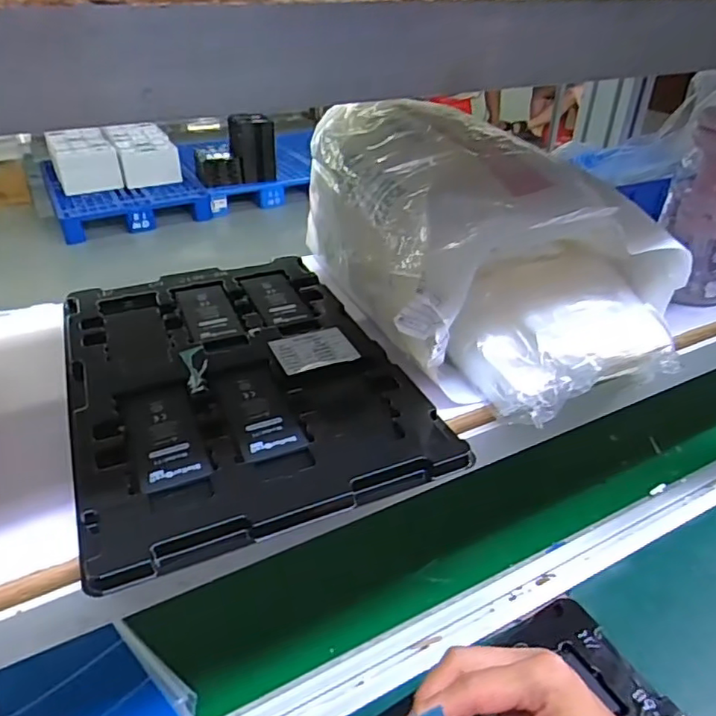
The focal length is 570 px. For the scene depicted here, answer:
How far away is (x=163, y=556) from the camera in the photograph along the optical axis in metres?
0.301

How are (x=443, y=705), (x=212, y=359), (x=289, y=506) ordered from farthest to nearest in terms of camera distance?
(x=212, y=359)
(x=289, y=506)
(x=443, y=705)

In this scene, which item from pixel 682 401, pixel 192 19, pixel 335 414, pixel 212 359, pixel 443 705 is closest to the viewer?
pixel 192 19

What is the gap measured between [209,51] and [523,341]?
27.6 cm

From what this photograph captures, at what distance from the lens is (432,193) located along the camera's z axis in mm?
411

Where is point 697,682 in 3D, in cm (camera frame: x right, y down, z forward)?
(28.6, 27.3, 48.4)

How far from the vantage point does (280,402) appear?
40.5cm

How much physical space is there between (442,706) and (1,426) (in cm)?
34.9

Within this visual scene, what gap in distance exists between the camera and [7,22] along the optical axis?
17.9 centimetres

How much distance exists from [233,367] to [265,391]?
39 millimetres

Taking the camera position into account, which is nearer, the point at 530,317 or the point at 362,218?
the point at 530,317

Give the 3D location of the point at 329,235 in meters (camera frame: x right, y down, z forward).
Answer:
(-0.028, -0.119, 0.556)

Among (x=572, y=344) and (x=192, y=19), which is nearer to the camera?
(x=192, y=19)

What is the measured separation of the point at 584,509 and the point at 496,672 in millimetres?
379

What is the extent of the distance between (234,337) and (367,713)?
28.8cm

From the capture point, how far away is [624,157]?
26.73 inches

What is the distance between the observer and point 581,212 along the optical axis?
14.49 inches

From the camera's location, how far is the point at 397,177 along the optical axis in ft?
1.436

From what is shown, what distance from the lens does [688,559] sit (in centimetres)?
57.4

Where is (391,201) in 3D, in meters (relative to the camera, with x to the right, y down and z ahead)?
(0.026, -0.118, 0.433)

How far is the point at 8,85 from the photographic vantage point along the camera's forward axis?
18.8 cm

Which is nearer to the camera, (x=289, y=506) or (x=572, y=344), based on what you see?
(x=289, y=506)

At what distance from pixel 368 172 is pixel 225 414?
0.227m
